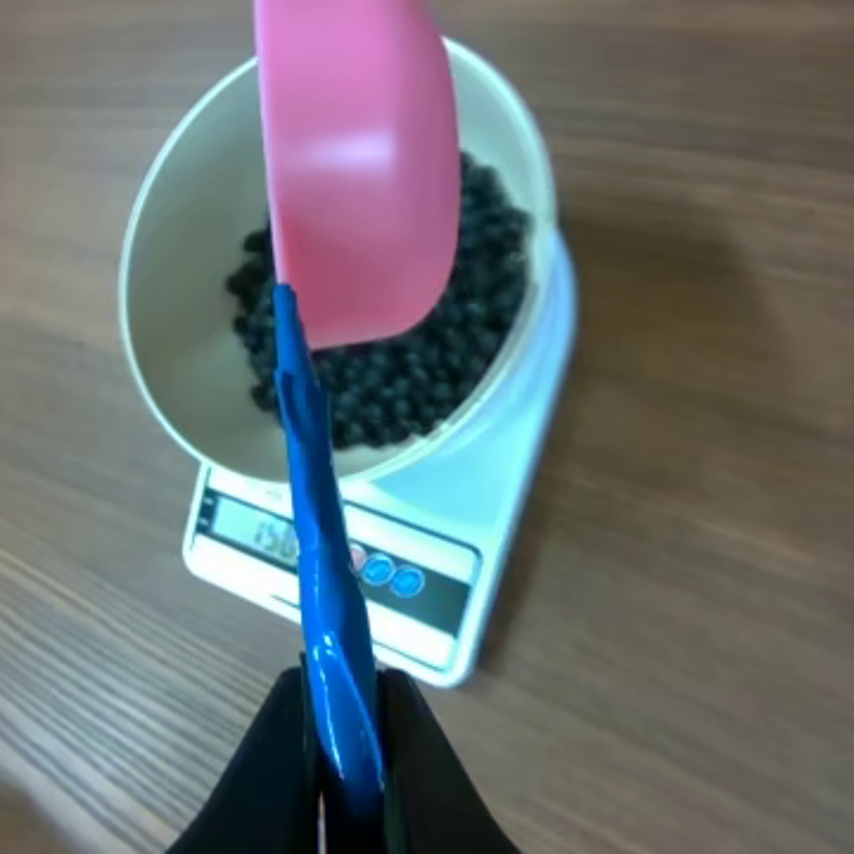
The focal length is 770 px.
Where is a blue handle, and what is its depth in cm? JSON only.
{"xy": [335, 617], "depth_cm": 7.8}
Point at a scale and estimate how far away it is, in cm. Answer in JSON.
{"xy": [435, 513], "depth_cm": 32.0}
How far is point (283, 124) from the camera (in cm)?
11.9
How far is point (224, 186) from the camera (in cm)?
32.2
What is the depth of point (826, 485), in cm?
28.0
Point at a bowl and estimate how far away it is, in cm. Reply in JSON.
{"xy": [202, 198], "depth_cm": 31.9}
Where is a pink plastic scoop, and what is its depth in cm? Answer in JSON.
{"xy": [354, 81], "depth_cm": 11.9}
